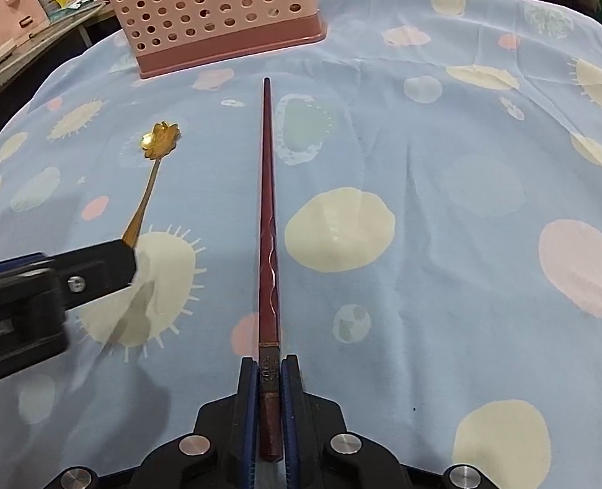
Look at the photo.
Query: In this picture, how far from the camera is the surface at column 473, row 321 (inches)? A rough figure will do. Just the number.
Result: 5
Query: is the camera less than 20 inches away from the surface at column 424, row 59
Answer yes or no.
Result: yes
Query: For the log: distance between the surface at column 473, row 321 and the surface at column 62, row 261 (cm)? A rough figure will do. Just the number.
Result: 14
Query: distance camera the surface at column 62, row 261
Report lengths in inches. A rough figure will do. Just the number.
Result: 4
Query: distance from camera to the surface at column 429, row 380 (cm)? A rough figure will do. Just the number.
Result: 11
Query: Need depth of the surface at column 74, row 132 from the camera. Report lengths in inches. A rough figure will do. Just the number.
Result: 11
